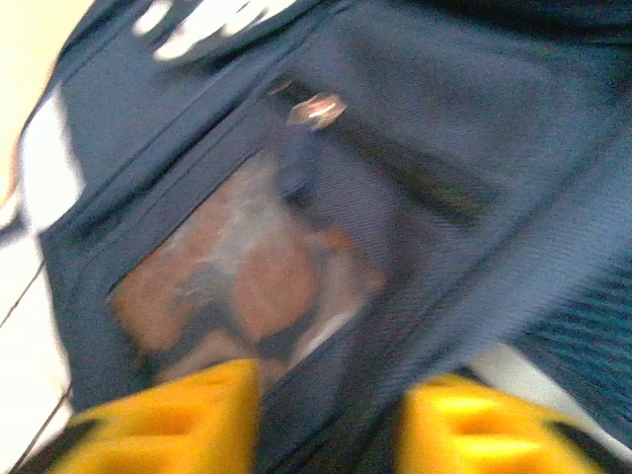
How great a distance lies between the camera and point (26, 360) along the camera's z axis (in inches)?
11.02

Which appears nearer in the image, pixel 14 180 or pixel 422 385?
pixel 422 385

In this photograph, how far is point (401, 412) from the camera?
0.082 meters

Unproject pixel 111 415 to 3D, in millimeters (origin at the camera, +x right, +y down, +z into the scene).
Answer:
(-35, 30, 66)

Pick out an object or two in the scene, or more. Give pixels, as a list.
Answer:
- mesh pocket (247, 267)

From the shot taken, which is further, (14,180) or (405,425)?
(14,180)

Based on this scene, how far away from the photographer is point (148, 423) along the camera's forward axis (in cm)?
7.0

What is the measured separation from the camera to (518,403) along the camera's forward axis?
2.78 inches

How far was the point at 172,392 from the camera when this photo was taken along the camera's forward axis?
0.243 ft

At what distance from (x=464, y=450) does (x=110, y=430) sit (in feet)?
0.180

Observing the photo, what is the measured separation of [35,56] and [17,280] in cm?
20.0

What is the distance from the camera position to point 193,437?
0.060 metres

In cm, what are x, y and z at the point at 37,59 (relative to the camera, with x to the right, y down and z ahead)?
(-24.9, -16.1, 34.8)

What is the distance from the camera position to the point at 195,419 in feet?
0.230

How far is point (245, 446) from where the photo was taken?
85 mm

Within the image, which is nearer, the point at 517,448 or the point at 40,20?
the point at 517,448

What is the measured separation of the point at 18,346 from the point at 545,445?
1.138ft

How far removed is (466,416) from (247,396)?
0.149ft
